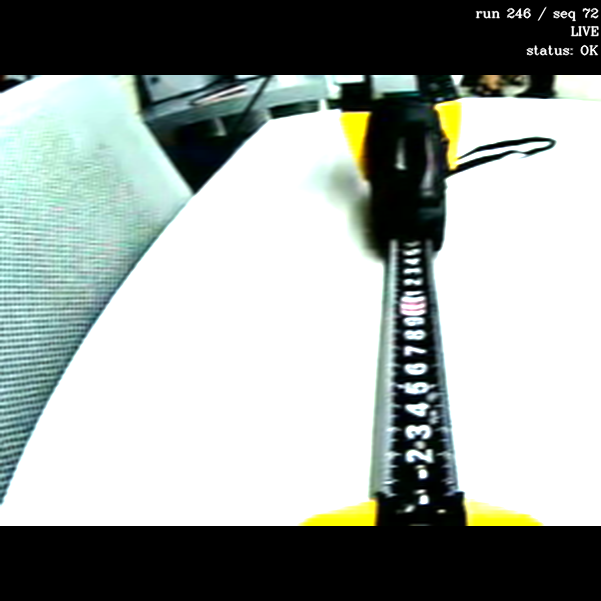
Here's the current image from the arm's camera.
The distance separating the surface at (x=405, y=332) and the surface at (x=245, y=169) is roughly 32.5 centimeters.
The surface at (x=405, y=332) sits 17.7 centimeters from the camera.
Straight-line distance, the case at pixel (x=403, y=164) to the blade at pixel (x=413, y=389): 12.5 centimeters.
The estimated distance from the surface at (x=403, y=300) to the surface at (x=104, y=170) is 29.5 centimeters.
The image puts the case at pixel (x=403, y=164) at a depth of 21.6 centimeters.
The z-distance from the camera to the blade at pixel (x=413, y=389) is 15.2 centimeters.
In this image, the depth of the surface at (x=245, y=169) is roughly 44.3 centimeters.
